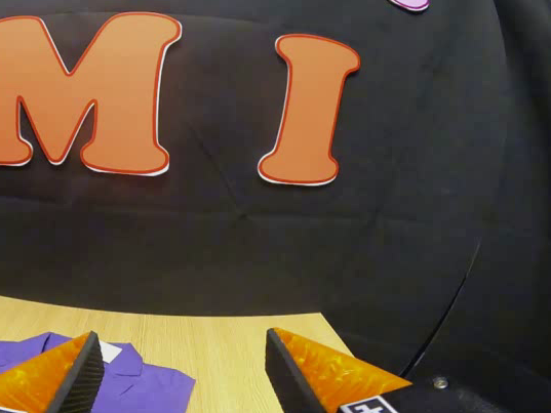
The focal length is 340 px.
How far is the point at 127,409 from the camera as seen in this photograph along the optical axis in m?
0.373

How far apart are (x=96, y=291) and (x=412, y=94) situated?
80.2 centimetres

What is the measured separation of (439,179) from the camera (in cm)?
68.7

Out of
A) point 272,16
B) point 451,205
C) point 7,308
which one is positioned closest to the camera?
point 272,16

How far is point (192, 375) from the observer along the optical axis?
0.504 meters

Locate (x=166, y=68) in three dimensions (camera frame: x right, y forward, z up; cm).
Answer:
(-15.1, 43.5, 23.8)

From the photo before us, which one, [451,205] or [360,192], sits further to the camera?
[451,205]

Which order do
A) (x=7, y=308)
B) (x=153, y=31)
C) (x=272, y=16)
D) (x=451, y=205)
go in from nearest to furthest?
(x=153, y=31) < (x=272, y=16) < (x=7, y=308) < (x=451, y=205)

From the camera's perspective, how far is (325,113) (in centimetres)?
54.8

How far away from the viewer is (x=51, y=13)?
1.111 ft

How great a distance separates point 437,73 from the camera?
59.9 centimetres

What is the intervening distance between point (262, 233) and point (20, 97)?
507 millimetres

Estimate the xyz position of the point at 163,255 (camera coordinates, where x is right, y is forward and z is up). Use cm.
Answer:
(-20.7, 58.9, -10.7)

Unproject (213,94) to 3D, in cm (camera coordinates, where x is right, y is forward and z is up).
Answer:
(-8.7, 47.7, 19.6)

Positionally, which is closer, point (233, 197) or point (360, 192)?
point (233, 197)

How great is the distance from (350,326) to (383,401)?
81.8cm

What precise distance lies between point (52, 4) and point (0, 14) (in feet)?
0.330

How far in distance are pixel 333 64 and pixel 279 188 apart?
267 mm

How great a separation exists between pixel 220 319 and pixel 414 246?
494 mm

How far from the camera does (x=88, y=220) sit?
508 mm

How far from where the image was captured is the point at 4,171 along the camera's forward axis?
1.361 feet

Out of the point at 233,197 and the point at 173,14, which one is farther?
the point at 233,197

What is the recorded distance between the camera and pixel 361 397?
9.1 centimetres
